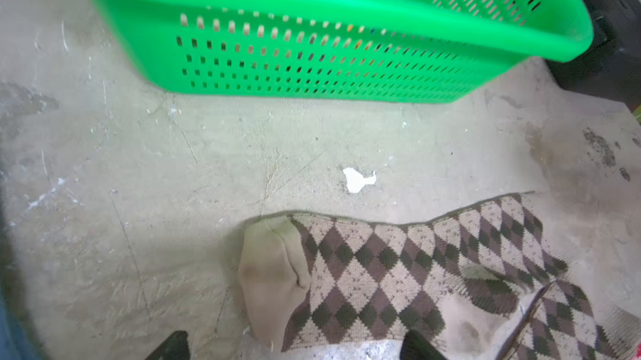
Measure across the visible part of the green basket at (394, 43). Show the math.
Actual size ≈ 30.5 cm
Edge pixels: (122, 43), (589, 43)
Size in pixels = 589 - 122 = 467 px
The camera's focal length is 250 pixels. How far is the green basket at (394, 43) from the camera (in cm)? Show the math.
Depth = focal length × actual size / size in pixels = 250 × 30.5 / 467 = 16.3 cm
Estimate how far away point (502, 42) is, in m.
0.149
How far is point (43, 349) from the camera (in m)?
0.117
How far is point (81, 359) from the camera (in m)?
0.120
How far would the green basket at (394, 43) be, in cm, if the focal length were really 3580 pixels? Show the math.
Depth = focal length × actual size / size in pixels = 3580 × 30.5 / 467 = 233.8 cm
